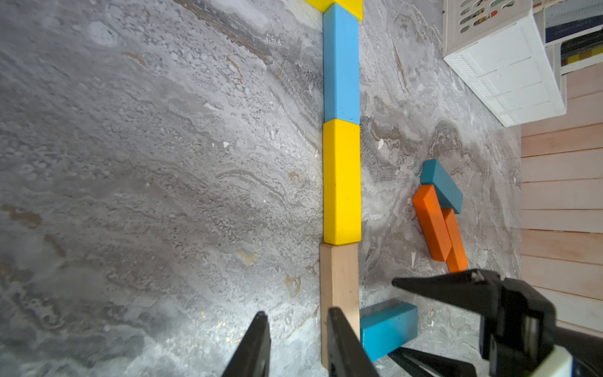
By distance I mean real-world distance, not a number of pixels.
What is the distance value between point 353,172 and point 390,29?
0.569 feet

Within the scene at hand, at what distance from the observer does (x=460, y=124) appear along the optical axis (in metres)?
0.34

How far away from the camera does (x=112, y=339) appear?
9.7 centimetres

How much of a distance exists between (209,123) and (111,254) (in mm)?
77

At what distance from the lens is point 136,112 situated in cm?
10.7

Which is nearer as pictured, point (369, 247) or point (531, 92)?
point (369, 247)

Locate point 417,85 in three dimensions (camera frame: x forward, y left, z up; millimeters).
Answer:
(271, -141, 118)

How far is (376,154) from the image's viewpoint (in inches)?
8.61

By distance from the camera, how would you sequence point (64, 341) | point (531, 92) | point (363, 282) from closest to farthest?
point (64, 341)
point (363, 282)
point (531, 92)

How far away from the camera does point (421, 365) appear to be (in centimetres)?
20.3

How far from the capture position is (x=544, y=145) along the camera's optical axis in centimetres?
56.6

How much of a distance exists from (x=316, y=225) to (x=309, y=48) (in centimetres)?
13.0

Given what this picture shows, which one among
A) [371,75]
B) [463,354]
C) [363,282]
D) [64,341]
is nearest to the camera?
[64,341]

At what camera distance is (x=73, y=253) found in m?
0.09

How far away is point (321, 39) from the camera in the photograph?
7.15 inches

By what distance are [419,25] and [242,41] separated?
9.96 inches

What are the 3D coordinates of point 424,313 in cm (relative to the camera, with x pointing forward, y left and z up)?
(26.0, -14.7, -14.0)

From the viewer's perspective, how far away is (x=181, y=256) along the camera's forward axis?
0.12m

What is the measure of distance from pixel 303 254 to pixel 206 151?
9.3 centimetres

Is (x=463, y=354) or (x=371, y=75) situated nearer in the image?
(x=371, y=75)

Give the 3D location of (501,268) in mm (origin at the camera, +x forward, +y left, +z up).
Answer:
(445, -406, -153)

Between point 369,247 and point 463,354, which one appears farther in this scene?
point 463,354

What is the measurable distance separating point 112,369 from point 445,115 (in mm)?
402
